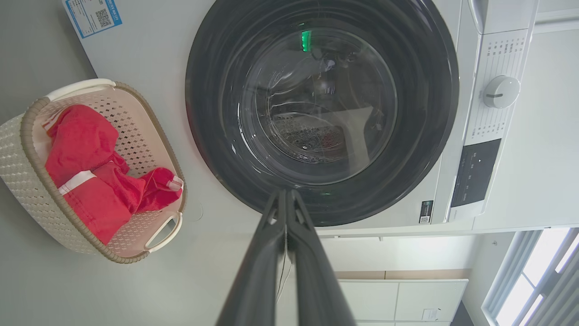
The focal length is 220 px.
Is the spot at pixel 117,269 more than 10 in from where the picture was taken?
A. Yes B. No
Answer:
A. Yes
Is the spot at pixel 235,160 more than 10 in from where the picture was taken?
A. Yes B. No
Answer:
A. Yes
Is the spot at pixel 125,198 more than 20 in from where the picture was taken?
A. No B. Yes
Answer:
A. No
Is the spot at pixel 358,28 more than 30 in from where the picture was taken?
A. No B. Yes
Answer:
A. No
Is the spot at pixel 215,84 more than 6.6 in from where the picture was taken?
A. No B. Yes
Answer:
B. Yes
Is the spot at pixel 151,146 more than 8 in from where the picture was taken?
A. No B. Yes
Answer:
B. Yes
